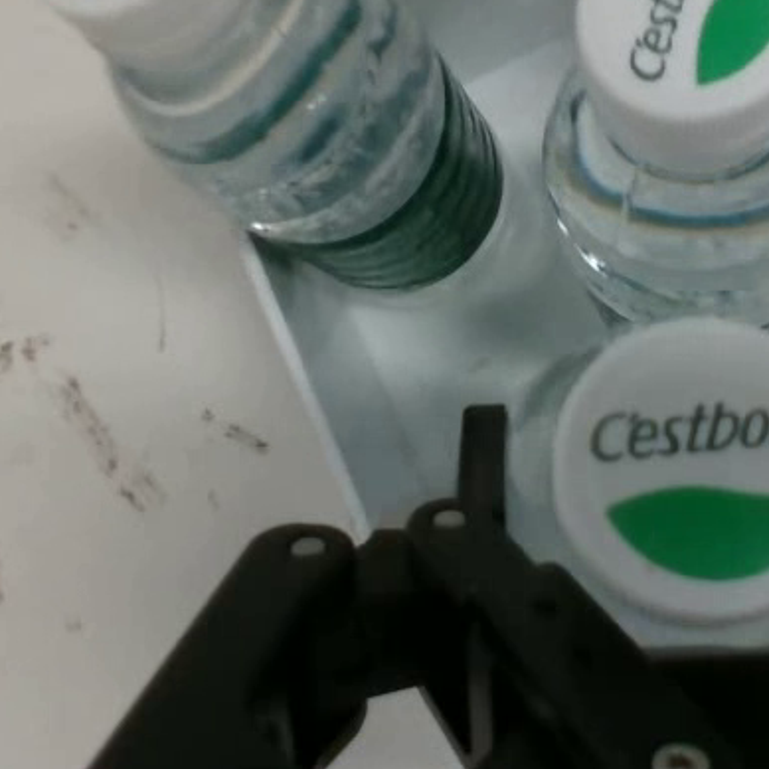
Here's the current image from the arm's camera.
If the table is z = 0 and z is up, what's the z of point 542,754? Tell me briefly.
Point 542,754 is 23.6 cm above the table.

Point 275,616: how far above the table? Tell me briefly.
Point 275,616 is 22.0 cm above the table.

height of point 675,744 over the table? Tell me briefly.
Measured up from the table, point 675,744 is at 24.2 cm.

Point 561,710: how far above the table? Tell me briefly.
Point 561,710 is 23.9 cm above the table.

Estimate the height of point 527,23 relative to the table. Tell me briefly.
Point 527,23 is 2.3 cm above the table.

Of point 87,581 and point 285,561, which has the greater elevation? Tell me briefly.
Of point 87,581 and point 285,561, point 285,561 is higher.

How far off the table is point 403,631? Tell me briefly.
Point 403,631 is 20.0 cm above the table.

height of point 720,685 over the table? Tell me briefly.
Measured up from the table, point 720,685 is at 22.2 cm.

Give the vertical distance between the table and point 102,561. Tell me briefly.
Measured up from the table, point 102,561 is at 0.0 cm.

